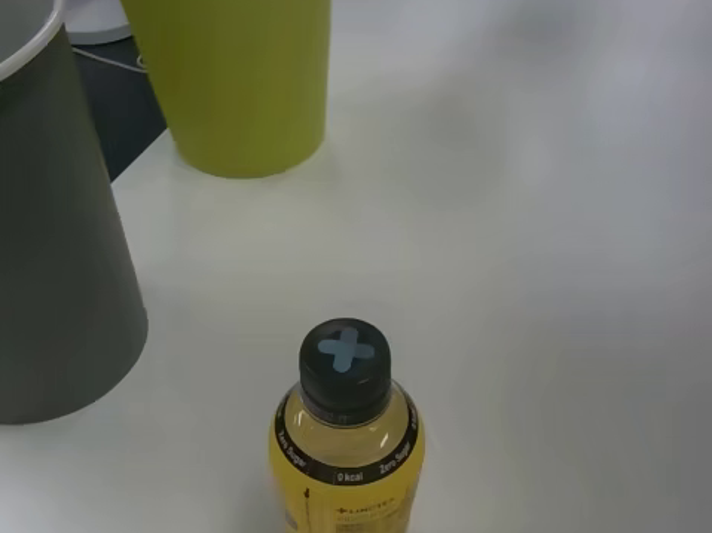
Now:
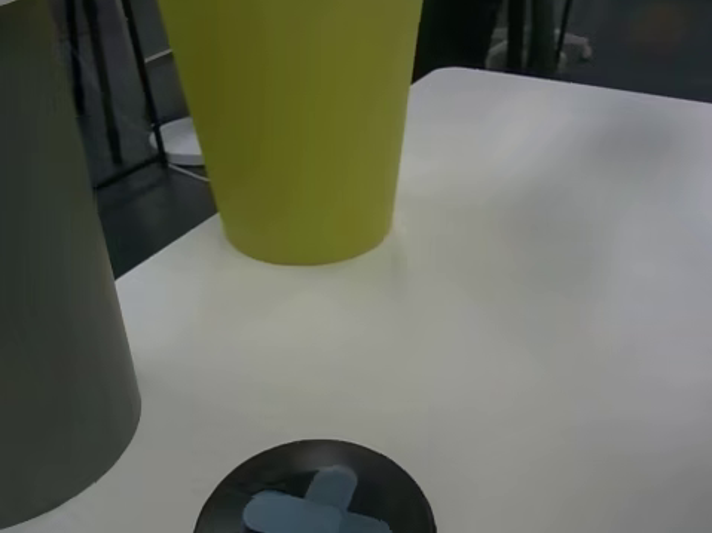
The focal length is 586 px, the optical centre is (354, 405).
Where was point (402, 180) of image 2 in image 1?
[329, 82]
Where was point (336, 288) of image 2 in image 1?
[287, 197]
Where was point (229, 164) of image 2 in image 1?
[181, 92]
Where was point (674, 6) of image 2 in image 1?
out of view
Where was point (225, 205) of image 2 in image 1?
[178, 128]
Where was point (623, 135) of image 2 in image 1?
[527, 17]
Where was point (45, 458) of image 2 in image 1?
[93, 362]
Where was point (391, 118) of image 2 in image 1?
[318, 38]
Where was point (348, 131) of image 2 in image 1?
[283, 57]
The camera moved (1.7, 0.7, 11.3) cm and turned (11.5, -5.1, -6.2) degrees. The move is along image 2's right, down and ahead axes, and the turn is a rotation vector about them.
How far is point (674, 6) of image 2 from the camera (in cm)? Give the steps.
Same point in image 1: out of view, so can't triangulate
Depth ~ 405.4 cm
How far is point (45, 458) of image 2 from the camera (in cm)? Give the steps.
Same point in image 1: (93, 362)
Lens distortion: small
Without the rotation = (93, 362) rotated by (-11.5, 5.1, 6.2) degrees = (153, 455)
Disparity in x = 153 - 45 = 108 px
Pixels from centre = 153 - 354 = -201 px
Depth = (focal length * move right - pixels from centre * move ahead) / disparity = (586 * 1.7 - (-201) * 11.3) / 108 = (996.2 - (-2271.3)) / 108 = 3267.5 / 108 = 30.3 cm
